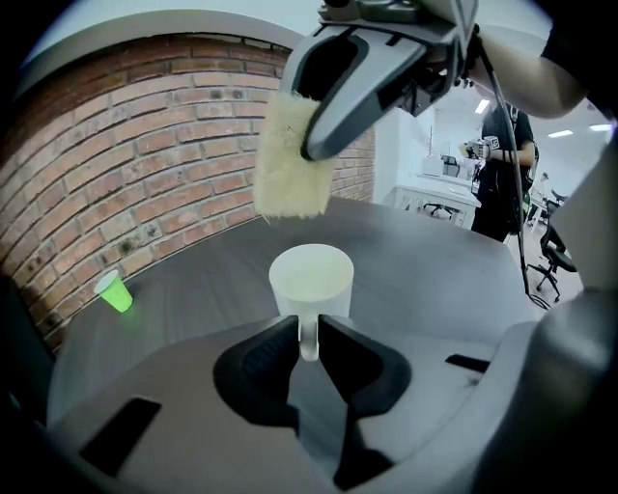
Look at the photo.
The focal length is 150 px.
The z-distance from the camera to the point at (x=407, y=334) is 0.156 m.
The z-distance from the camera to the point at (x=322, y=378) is 0.129 m.
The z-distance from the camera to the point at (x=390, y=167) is 1.051 m.
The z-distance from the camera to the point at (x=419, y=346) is 0.137 m.
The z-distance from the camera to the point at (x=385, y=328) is 0.169 m.
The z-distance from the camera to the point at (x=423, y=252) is 0.297 m.
